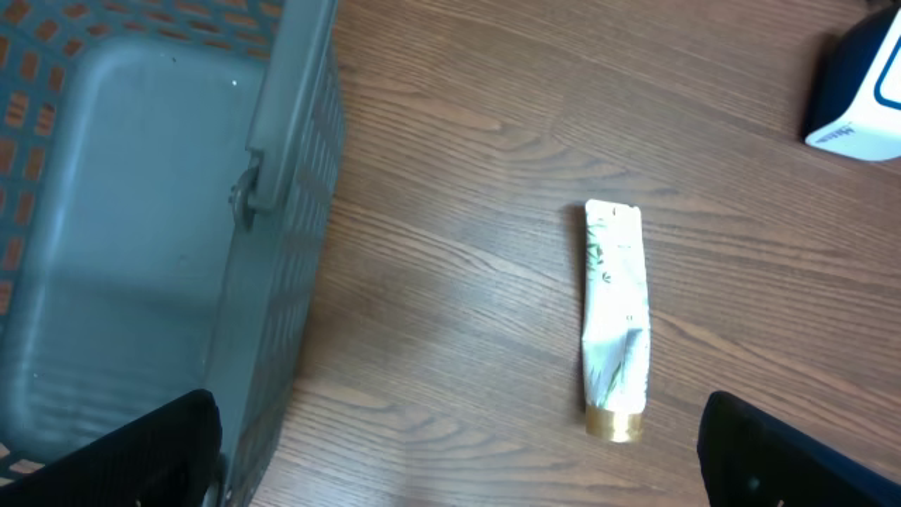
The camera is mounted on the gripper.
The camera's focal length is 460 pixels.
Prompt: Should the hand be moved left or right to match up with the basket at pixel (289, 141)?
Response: Left

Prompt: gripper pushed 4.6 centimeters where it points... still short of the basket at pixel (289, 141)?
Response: Yes

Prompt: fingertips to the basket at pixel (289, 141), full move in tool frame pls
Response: 5.2 centimeters left, 4.0 centimeters up and 7.8 centimeters forward

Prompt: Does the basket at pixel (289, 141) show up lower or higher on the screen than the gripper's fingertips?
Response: Higher

